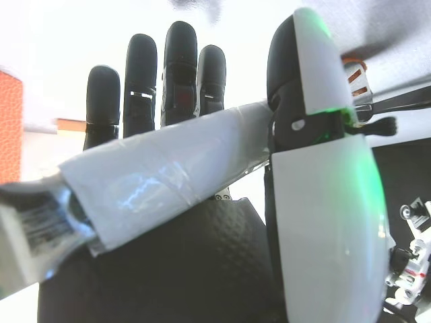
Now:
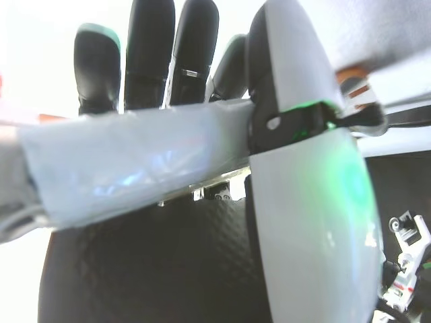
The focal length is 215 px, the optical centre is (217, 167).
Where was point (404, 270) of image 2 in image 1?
[417, 256]
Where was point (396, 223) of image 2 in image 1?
[407, 211]
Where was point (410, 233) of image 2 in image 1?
[422, 220]
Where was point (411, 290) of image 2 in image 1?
[424, 275]
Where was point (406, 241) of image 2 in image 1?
[418, 228]
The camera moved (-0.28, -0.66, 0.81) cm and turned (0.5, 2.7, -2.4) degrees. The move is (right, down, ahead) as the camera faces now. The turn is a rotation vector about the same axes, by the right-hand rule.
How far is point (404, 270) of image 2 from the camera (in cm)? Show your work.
In image 1: (417, 256)
Lens distortion: too large to triangulate
Depth by eye ≈ 30.2 cm
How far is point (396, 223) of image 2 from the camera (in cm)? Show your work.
In image 1: (407, 211)
Lens distortion: too large to triangulate
Depth by eye ≈ 35.5 cm
